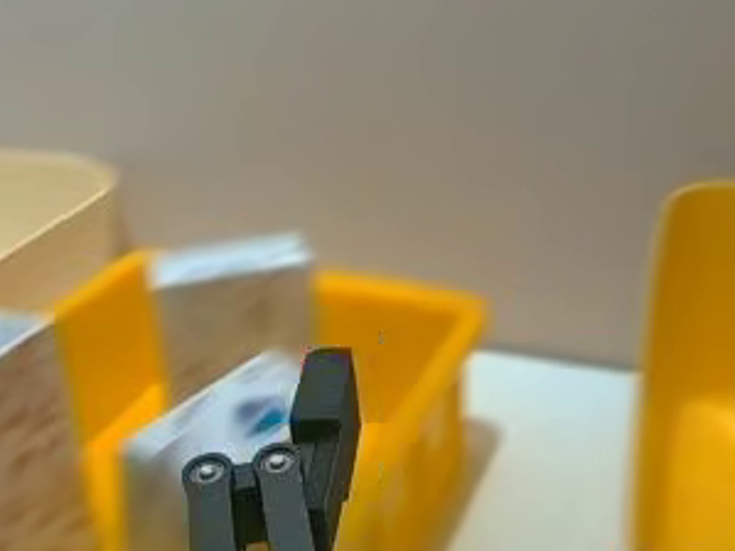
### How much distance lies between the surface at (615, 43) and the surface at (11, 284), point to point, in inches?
Approximately 11.9 in.

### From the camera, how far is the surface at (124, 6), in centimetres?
The depth is 53.0 cm.

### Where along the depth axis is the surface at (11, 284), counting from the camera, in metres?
It's roughly 0.472 m from the lens.

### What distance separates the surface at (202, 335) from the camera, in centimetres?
Estimated at 38.6 cm.

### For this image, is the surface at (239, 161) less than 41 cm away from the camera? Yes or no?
No

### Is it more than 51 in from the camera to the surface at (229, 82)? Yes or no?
No

